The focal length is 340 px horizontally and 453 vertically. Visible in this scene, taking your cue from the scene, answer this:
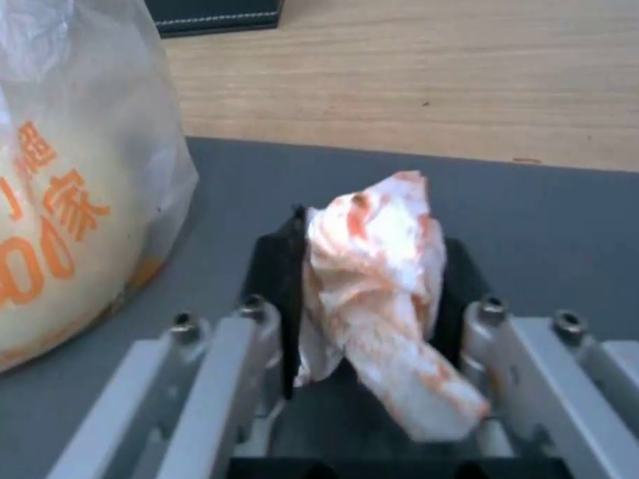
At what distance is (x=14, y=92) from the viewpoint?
88mm

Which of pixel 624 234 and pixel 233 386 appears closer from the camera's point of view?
pixel 233 386

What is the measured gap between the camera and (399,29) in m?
0.251

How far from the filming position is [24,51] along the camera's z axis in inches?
3.48

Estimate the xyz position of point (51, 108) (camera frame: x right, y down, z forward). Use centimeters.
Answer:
(-7.5, -2.8, 9.6)

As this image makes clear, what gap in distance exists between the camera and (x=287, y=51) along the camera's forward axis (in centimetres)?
24.0

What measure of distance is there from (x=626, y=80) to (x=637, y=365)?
0.203m

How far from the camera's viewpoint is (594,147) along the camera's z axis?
16.5 cm

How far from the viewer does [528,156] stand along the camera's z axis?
164mm

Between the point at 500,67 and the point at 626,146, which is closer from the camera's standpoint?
the point at 626,146

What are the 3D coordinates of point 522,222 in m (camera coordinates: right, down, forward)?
(0.085, -0.005, 0.140)

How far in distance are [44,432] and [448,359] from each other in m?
0.120

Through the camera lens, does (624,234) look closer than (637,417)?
No

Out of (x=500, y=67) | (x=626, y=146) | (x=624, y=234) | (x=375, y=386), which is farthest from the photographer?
(x=500, y=67)

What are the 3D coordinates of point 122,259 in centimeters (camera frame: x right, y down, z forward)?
(-7.2, 0.5, 12.5)

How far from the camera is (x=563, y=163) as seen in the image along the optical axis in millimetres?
160

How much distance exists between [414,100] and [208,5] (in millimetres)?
192

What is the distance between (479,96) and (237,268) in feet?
0.513

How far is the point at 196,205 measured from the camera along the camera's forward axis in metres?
0.154

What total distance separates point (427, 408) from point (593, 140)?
159 mm

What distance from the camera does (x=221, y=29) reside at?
0.906ft

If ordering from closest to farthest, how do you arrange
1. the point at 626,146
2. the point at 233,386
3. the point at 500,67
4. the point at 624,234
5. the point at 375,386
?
the point at 233,386 → the point at 375,386 → the point at 624,234 → the point at 626,146 → the point at 500,67

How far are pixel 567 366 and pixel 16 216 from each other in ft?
0.452
